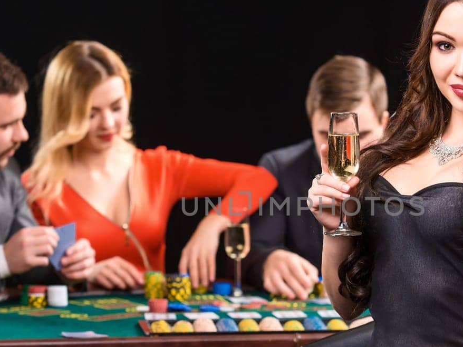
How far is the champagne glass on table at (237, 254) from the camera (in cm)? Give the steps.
Edge pixels: (236, 224), (239, 296)
True size ≈ 31.4 cm
Apparent size = √((239 − 236)² + (296 − 224)²) = 72 px
Focal length ≈ 970 px
Depth = focal length × true size / apparent size = 970 × 31.4 / 72 = 423.0 cm
